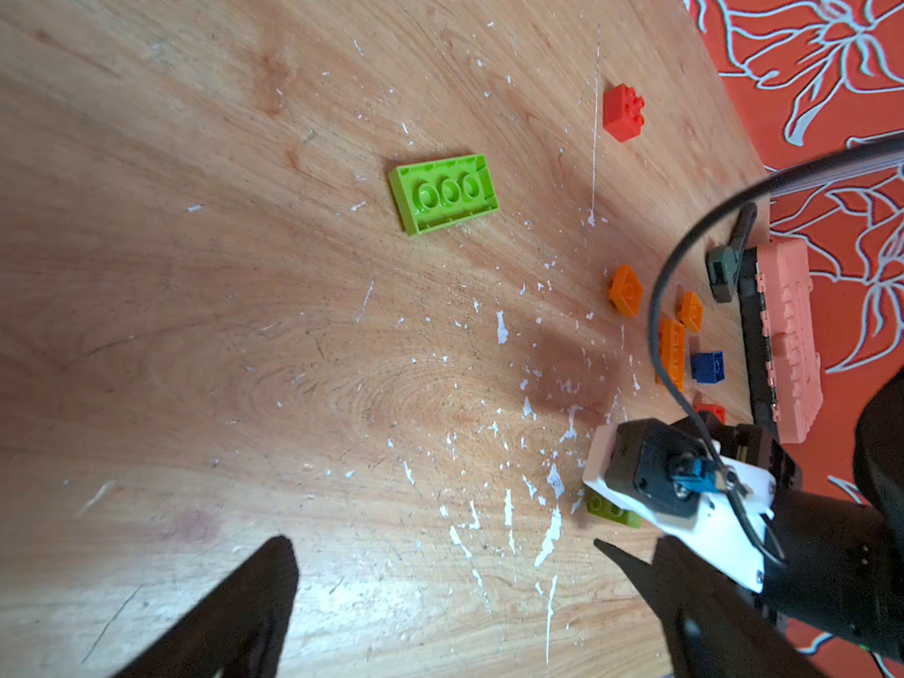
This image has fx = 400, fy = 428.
Which way does the small green brick located at <443, 191> slide in the picture if it's pulled away from the blue brick located at <707, 363>, right or left?
a. right
b. left
b. left
If the gripper pulled the blue brick located at <707, 363> sideways toward itself, which way would the blue brick located at <707, 363> slide, left or right, from the camera's view?
a. right
b. left
b. left
If the blue brick located at <707, 363> were picked up and set down right beside the small green brick located at <443, 191>, would it have moved mostly away from the camera or toward the camera?
a. toward the camera
b. away from the camera
a. toward the camera
If the photo is revealed on screen with a downward wipe, which of the small green brick located at <443, 191> or the blue brick located at <707, 363> shows up first?
a. the small green brick
b. the blue brick
a. the small green brick
